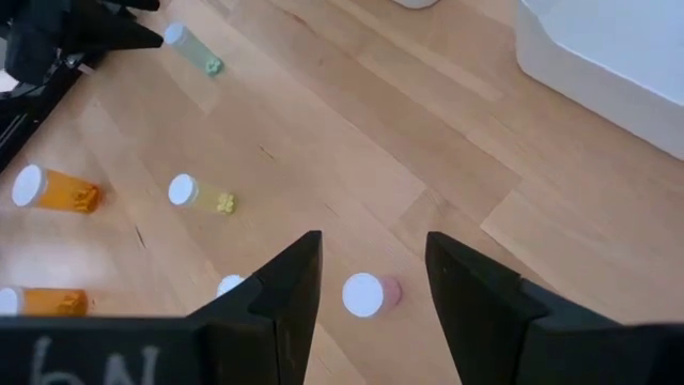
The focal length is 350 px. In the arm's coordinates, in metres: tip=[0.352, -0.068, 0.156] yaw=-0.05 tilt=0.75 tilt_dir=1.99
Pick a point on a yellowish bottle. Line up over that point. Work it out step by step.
Yellowish bottle: at (198, 195)
Going straight down, the gripper lands at: (440, 277)
Gap right in the picture ≈ -0.183 m
Gap up in the picture ≈ 0.067 m
Picture right, in the arm's axes = (cos(yaw), sin(yaw)) = (cos(-0.05), sin(-0.05)) = (0.999, -0.050)
Picture up, in the arm's axes = (-sin(yaw), cos(yaw)) = (0.050, 0.999)
Move = gap right × picture right + gap up × picture up = -0.183 × (0.999, -0.050) + 0.067 × (0.050, 0.999) = (-0.179, 0.076) m
Goal = tip + move = (0.352, -0.068) + (-0.179, 0.076) = (0.173, 0.008) m
Distance to move = √((-0.179)² + 0.076²) = 0.194 m
Lined up already (within 0.02 m)? 0.194 ≥ 0.02, so no
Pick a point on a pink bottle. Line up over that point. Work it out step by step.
Pink bottle: at (368, 294)
Going straight down, the gripper lands at: (440, 277)
Gap right in the picture ≈ -0.035 m
Gap up in the picture ≈ -0.013 m
Picture right, in the arm's axes = (cos(yaw), sin(yaw)) = (cos(-0.05), sin(-0.05)) = (0.999, -0.050)
Picture up, in the arm's axes = (-sin(yaw), cos(yaw)) = (0.050, 0.999)
Move = gap right × picture right + gap up × picture up = -0.035 × (0.999, -0.050) + (-0.013) × (0.050, 0.999) = (-0.036, -0.011) m
Goal = tip + move = (0.352, -0.068) + (-0.036, -0.011) = (0.316, -0.079) m
Distance to move = √((-0.036)² + (-0.011)²) = 0.038 m
Lined up already (within 0.02 m)? 0.038 ≥ 0.02, so no
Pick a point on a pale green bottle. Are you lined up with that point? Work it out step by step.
Pale green bottle: at (191, 45)
Going straight down, the gripper lands at: (440, 277)
Gap right in the picture ≈ -0.223 m
Gap up in the picture ≈ 0.234 m
Picture right, in the arm's axes = (cos(yaw), sin(yaw)) = (cos(-0.05), sin(-0.05)) = (0.999, -0.050)
Picture up, in the arm's axes = (-sin(yaw), cos(yaw)) = (0.050, 0.999)
Move = gap right × picture right + gap up × picture up = -0.223 × (0.999, -0.050) + 0.234 × (0.050, 0.999) = (-0.211, 0.245) m
Goal = tip + move = (0.352, -0.068) + (-0.211, 0.245) = (0.141, 0.177) m
Distance to move = √((-0.211)² + 0.245²) = 0.323 m
Lined up (within 0.02 m)? 0.323 ≥ 0.02, so no
